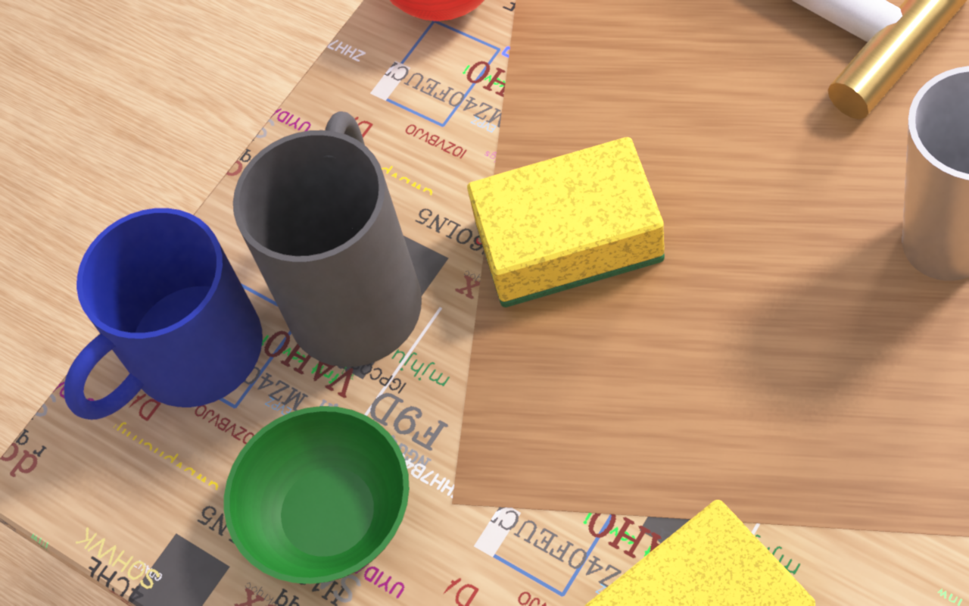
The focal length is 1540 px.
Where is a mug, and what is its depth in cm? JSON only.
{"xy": [155, 294], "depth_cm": 85.6}
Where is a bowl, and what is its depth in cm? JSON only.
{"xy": [316, 495], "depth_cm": 79.6}
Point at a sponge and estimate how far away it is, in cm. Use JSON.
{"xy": [567, 222], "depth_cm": 81.3}
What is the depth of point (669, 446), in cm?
78.9
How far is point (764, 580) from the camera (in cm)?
72.3
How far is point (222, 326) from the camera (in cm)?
78.9
